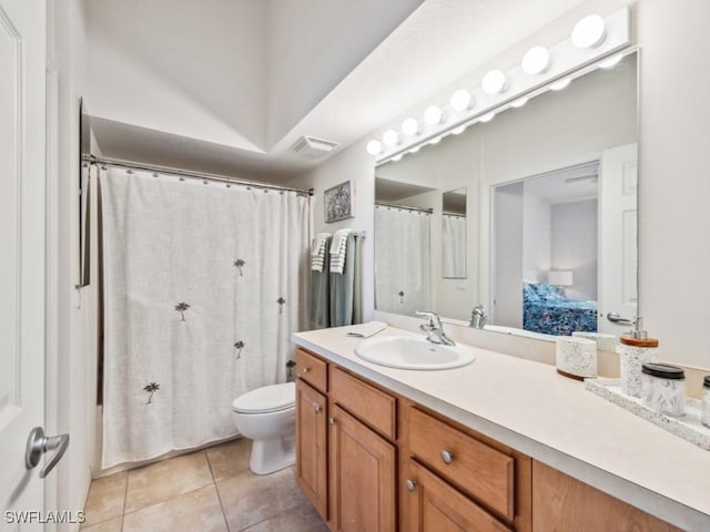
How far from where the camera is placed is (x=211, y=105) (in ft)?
6.89

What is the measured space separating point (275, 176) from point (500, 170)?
2.14 m

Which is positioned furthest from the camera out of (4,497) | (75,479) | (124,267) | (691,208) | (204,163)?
(204,163)

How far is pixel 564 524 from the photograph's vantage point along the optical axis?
1.95ft

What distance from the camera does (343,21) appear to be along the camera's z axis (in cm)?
144

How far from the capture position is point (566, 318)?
42.8 inches

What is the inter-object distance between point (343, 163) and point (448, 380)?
1.74 m

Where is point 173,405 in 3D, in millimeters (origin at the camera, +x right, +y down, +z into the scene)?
(-1191, 914, 2014)

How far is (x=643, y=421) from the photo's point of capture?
2.31ft

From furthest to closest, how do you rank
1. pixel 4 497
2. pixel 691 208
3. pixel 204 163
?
1. pixel 204 163
2. pixel 691 208
3. pixel 4 497

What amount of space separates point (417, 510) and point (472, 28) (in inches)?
63.8

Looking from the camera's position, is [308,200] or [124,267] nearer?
[124,267]

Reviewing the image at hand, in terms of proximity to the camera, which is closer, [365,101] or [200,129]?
[365,101]

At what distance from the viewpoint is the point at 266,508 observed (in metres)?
1.58

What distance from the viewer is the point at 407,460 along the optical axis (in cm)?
95

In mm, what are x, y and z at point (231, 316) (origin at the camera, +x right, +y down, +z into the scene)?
(-884, 361, 2191)

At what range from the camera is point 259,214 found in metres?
2.32

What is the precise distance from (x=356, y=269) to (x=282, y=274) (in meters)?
0.69

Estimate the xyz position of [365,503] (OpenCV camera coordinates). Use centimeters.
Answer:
(4, 86, 111)

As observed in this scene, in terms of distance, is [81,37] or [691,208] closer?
[691,208]

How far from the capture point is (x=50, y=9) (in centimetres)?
117

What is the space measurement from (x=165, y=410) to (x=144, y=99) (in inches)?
77.0

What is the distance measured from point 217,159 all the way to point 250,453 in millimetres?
2156
